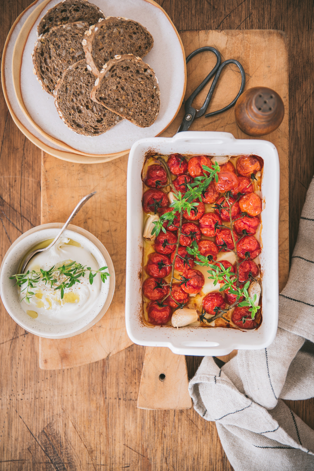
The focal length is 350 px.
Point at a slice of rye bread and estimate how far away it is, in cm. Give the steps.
Position in the image: (82, 102)
Opposite edges: (65, 70), (98, 134)
Apparent span = sqrt((98 - 65)^2 + (134 - 70)^2) = 72 px
Real span: about 7.8 cm
Depth = focal length * real span / apparent span = 350 * 7.8 / 72 = 37.9 cm
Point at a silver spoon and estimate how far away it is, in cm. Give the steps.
Position in the image: (61, 231)
Opposite edges: (20, 272), (95, 191)
Apparent span = sqrt((95 - 20)^2 + (272 - 191)^2) = 110 px
Real span: about 11.8 cm
Depth = focal length * real span / apparent span = 350 * 11.8 / 110 = 37.5 cm
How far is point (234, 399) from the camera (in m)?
0.405
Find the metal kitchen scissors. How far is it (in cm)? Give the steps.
Position in the image: (213, 72)
Opposite edges: (186, 130), (228, 59)
Apparent span = sqrt((228 - 186)^2 + (130 - 59)^2) = 82 px
Real span: about 9.2 cm
Depth = focal length * real span / apparent span = 350 * 9.2 / 82 = 39.3 cm
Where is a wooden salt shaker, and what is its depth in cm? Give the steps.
Position in the image: (259, 111)
Opposite edges: (239, 127), (278, 95)
Apparent span = sqrt((278 - 239)^2 + (127 - 95)^2) = 50 px
Real span: about 5.1 cm
Depth = focal length * real span / apparent span = 350 * 5.1 / 50 = 35.7 cm
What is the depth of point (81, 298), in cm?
37.5
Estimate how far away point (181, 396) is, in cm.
41.4
